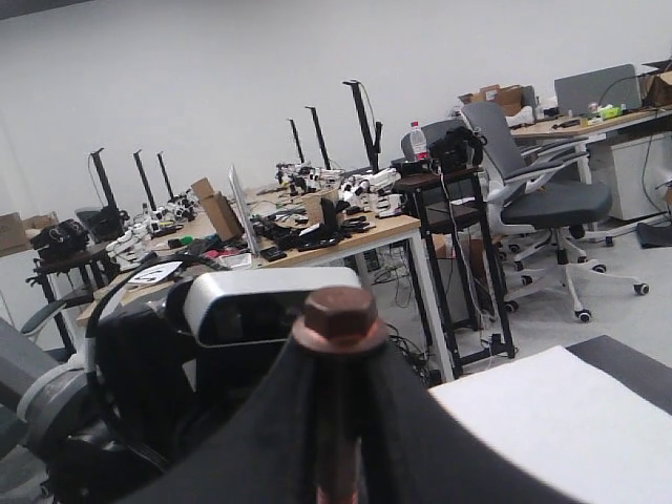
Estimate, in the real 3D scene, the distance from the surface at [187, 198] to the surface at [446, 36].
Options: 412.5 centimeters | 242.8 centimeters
242.8 centimeters
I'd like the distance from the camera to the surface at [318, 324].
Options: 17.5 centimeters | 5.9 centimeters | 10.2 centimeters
10.2 centimeters
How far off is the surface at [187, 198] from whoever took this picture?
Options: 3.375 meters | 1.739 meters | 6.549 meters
3.375 meters
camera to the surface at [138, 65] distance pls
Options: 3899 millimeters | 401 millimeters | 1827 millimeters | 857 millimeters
3899 millimeters
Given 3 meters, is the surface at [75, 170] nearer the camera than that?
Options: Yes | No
No
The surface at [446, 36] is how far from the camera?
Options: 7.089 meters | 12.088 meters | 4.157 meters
4.157 meters
